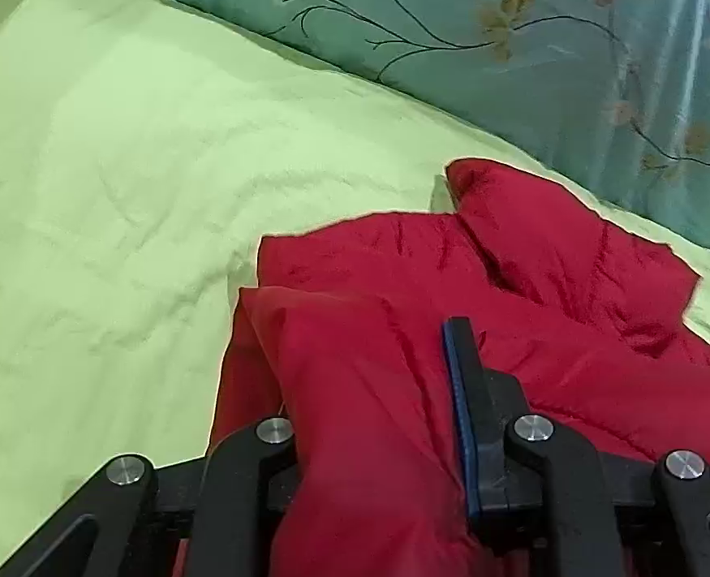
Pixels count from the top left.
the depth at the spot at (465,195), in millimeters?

375 mm

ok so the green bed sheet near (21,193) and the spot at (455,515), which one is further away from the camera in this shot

the green bed sheet near (21,193)

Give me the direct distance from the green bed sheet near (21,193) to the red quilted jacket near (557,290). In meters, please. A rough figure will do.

0.38 m

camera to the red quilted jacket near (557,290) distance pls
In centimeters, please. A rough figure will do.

35 cm

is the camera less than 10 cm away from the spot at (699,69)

no

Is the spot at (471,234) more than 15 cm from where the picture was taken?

yes

